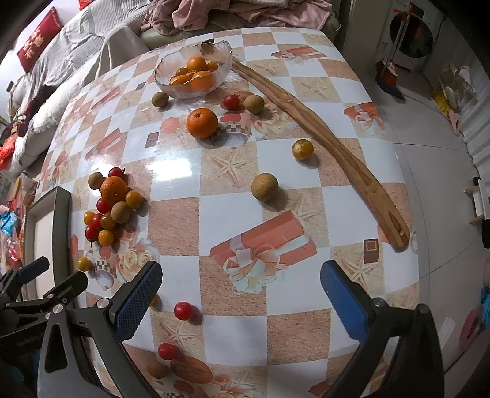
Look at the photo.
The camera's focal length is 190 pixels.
- Imagine showing someone this image flipped left-to-right; which object would they see farther left, the red tomato at pixel <183, 311> or the longan?
= the longan
- Ranked by vertical place in the image, with rank 1 nearest the top edge, which of the longan or the red tomato at pixel <183, 311> has the lower-numbered rank?
= the longan
- If a cloth is pulled across the picture starting from the left edge, which gets covered first: the red tomato at pixel <183, 311> or the longan?
= the red tomato
- If a cloth is pulled across the picture starting from the left edge, which gets covered first: the orange at pixel <113, 189> or the yellow tomato at pixel <302, 149>?
= the orange
- Suppose an object were set at the exact midpoint of the orange at pixel <113, 189> and the yellow tomato at pixel <302, 149>. Would it show up right of the orange at pixel <113, 189> in the image?
= yes
